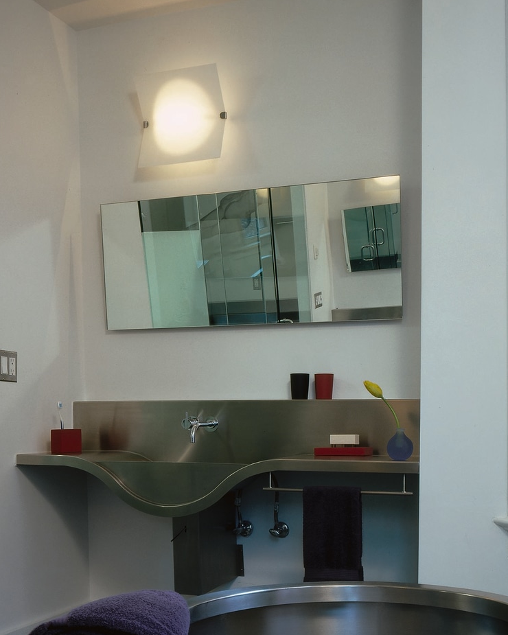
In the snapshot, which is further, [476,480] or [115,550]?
[115,550]

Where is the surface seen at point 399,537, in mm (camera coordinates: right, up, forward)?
(576, -870, 3325)

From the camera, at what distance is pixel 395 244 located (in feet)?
11.0

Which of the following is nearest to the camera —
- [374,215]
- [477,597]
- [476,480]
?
[477,597]

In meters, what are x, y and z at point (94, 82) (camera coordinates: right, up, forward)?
(-0.74, 1.09, 3.92)

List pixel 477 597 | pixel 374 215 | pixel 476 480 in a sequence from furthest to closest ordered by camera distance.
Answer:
pixel 374 215, pixel 476 480, pixel 477 597

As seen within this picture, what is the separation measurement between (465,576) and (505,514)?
0.24 m

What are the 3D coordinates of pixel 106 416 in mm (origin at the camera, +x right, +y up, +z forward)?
(-660, -442, 3716)

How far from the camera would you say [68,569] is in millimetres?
3617

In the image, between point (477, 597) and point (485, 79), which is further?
point (485, 79)

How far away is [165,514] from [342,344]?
992 mm

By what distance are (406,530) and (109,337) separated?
1.55 metres

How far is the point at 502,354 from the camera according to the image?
2772mm

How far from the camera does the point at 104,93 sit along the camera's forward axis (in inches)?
153

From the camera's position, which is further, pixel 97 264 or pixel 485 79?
pixel 97 264

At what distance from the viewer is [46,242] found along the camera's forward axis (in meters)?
3.61

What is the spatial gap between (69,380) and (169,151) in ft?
3.64

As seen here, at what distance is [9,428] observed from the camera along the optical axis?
329cm

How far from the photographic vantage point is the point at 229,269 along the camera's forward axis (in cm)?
357

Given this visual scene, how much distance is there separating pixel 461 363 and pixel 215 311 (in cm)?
117

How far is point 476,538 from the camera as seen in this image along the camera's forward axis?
108 inches

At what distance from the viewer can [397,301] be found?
131 inches

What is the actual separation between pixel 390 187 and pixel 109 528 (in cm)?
193
